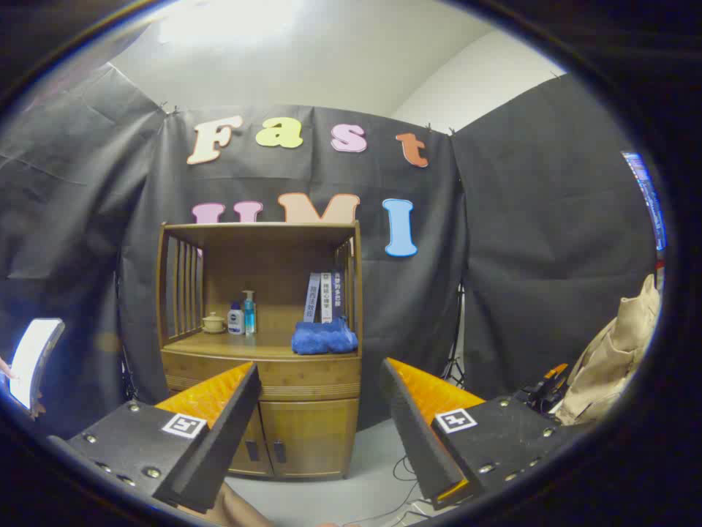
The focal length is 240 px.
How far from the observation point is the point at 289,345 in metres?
0.68

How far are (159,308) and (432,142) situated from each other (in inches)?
65.91

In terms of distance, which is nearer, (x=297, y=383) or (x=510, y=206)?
(x=297, y=383)

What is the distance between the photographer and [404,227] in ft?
3.67

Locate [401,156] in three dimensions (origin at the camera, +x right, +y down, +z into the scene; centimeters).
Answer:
(29.3, -67.8, 118.7)

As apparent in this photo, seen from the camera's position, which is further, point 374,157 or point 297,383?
point 374,157

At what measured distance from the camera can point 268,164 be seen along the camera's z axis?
0.97 m

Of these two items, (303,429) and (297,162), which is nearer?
(303,429)

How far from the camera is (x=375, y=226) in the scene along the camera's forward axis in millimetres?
1081

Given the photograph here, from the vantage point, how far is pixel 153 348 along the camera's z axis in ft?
2.29

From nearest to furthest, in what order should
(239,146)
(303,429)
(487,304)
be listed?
(303,429)
(239,146)
(487,304)

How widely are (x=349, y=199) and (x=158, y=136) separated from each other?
1.16m

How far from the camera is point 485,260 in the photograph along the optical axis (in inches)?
43.16

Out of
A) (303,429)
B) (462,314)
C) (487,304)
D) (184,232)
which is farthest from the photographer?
(462,314)

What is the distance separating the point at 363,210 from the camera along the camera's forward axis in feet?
3.52

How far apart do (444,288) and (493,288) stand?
261 millimetres

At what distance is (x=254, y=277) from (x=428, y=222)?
2.865ft

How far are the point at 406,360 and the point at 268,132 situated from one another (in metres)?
1.46

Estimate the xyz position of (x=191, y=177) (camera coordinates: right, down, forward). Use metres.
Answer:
(-0.722, -0.475, 0.862)

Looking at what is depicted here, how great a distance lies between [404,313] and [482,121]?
1.41 m

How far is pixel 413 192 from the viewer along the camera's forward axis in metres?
1.17

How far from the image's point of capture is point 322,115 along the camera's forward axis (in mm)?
1096

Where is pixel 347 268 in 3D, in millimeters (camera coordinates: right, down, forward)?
(-10, 20, 762)
